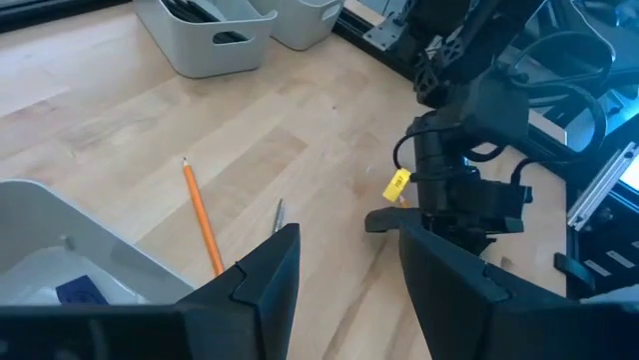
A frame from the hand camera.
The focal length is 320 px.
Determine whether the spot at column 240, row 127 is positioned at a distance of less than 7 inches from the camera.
No
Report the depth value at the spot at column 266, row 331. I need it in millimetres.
65 millimetres
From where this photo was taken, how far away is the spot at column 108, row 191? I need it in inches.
11.7 inches
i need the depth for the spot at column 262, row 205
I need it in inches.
13.4 inches
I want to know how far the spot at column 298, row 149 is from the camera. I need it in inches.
15.9 inches
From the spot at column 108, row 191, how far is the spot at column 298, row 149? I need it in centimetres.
20.5 centimetres
